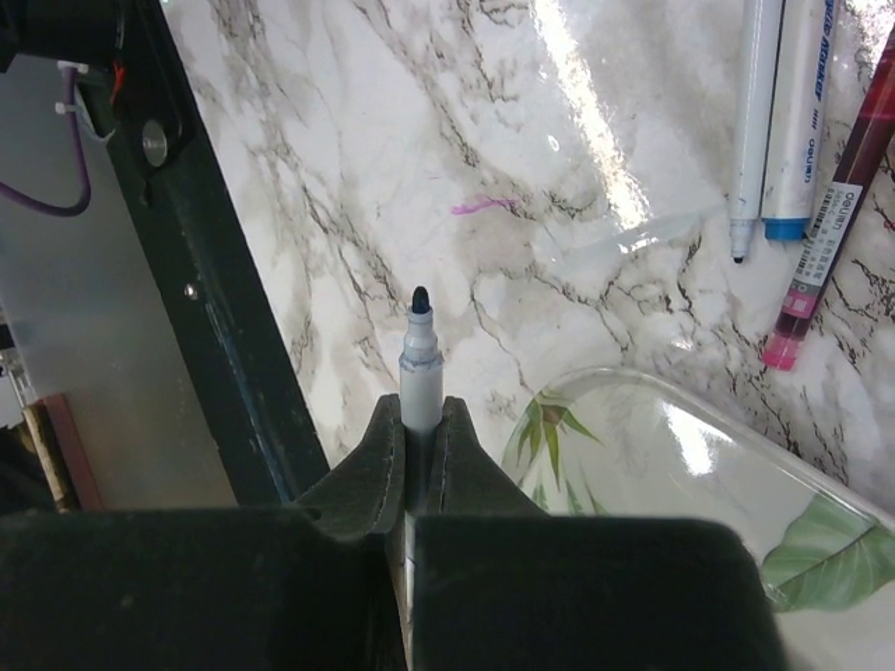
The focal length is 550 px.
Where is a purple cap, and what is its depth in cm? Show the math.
Location: (781, 352)
Edges: (775, 368), (786, 337)
Span in the image = sqrt((786 - 775)**2 + (368 - 337)**2) = 33 px
Actual span ~ 1.1 cm
Distance from the camera = focal length * actual span / span in the image = 550 * 1.1 / 33 = 18.3 cm
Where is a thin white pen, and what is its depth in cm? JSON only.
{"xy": [760, 122], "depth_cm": 16.5}
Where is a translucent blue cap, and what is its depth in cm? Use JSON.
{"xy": [778, 229], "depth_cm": 16.5}
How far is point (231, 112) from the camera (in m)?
0.321
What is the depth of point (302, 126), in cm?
28.9
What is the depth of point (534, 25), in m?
0.205
